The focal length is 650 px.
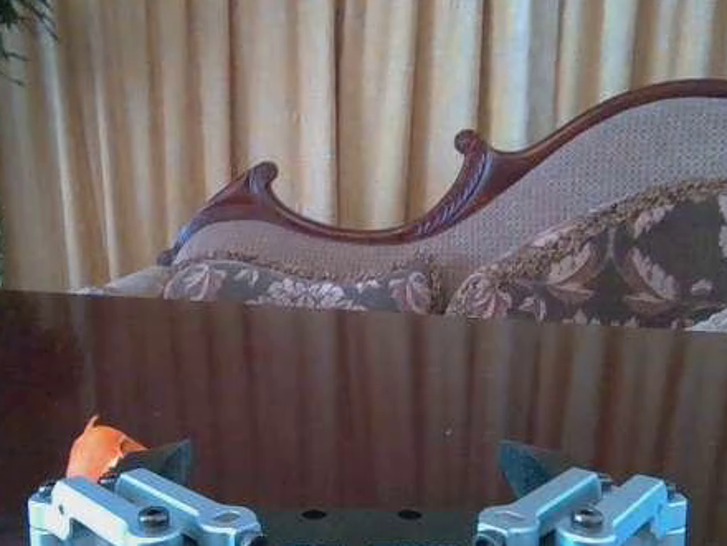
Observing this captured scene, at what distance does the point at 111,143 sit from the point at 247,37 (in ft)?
2.17

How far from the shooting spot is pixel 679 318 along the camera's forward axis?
1349 mm

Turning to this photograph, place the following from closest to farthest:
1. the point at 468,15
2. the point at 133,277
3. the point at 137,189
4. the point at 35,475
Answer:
the point at 35,475
the point at 133,277
the point at 468,15
the point at 137,189

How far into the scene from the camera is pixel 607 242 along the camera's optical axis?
4.626 ft

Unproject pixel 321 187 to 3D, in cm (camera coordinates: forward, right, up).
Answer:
(229.7, -15.1, 29.9)

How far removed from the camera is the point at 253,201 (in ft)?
6.00

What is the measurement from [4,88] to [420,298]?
6.450ft

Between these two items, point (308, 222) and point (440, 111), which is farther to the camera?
point (440, 111)

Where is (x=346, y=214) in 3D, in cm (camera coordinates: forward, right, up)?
(235.6, -6.5, 21.1)

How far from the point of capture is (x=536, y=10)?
2067 mm

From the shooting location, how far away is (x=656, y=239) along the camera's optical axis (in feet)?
4.53

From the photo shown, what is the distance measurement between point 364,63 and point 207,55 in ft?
1.88

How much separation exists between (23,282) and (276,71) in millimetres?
1379

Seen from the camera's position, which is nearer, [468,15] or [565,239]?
[565,239]

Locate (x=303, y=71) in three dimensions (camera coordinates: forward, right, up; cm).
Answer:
(227.6, -21.3, 69.9)

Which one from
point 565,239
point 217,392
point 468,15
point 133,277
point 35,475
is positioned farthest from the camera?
point 468,15

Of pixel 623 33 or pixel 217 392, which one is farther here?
pixel 623 33

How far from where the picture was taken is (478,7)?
210.8 centimetres

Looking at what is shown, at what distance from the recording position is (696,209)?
4.479ft

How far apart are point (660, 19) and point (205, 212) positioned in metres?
1.50

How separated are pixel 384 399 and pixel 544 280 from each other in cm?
111.3

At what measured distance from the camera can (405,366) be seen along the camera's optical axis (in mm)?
443

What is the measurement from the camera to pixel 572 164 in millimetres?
1627
